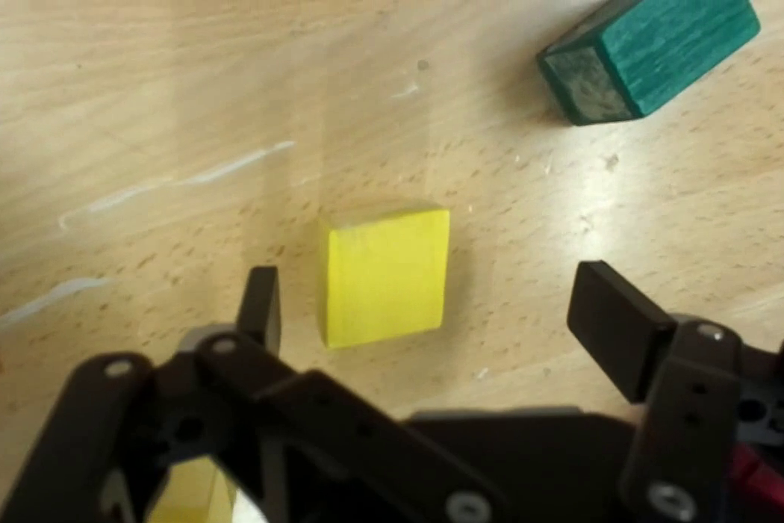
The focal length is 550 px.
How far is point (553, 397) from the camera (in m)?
0.215
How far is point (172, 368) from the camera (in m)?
0.110
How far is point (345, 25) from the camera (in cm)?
19.0
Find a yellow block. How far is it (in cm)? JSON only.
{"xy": [382, 243], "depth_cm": 17.1}
